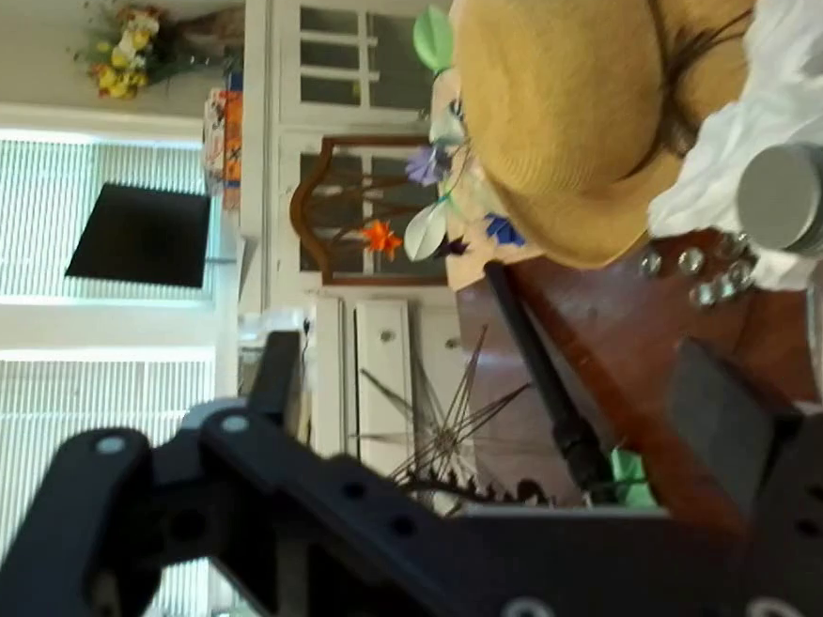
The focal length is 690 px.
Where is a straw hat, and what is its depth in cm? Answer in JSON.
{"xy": [558, 40], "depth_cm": 42.6}
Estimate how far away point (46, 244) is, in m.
2.291
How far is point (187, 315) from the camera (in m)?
2.153
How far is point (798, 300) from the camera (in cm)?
38.9
